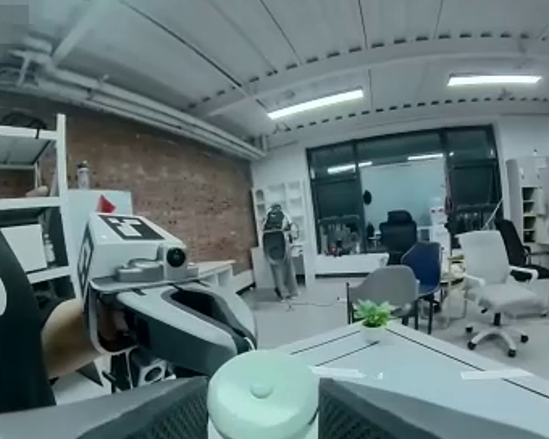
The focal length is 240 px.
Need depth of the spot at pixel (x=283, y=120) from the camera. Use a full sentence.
The distance between the camera and the spot at pixel (x=283, y=120) comes out to 13.9 feet.
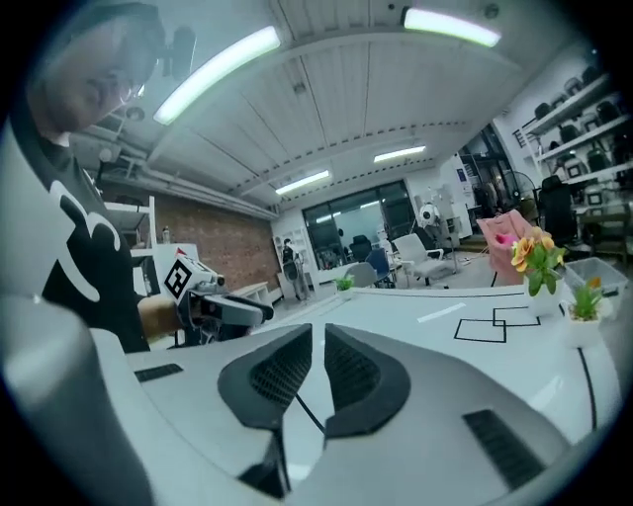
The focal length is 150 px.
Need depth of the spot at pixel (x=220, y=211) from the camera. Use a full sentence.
The distance between the camera and the spot at pixel (x=220, y=211) comes out to 9.5 feet.
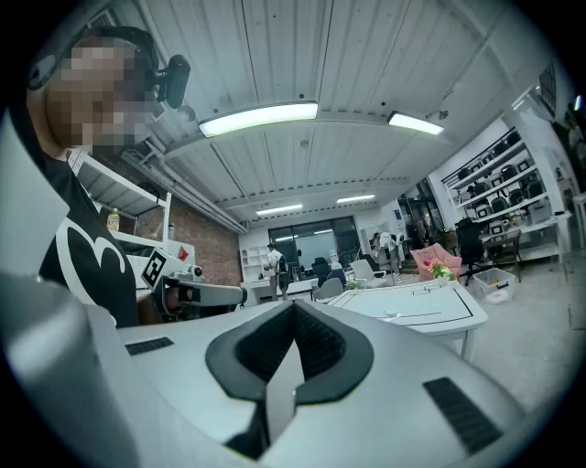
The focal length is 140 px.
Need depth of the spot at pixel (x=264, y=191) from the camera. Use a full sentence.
The distance between the camera and the spot at pixel (x=264, y=191) comes out to 11.0 feet.
